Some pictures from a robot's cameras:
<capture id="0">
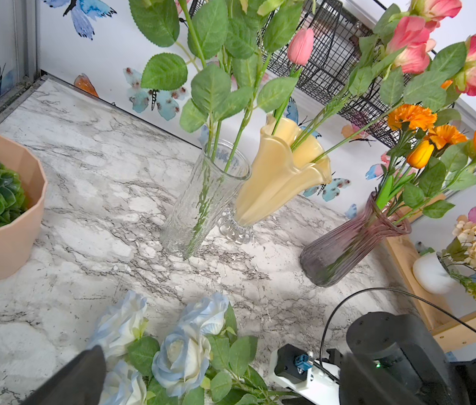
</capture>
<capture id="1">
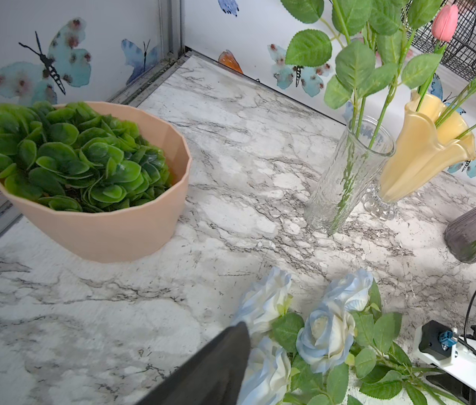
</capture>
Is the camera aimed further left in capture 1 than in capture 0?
yes

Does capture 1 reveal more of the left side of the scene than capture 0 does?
yes

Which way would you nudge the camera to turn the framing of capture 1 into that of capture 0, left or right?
right

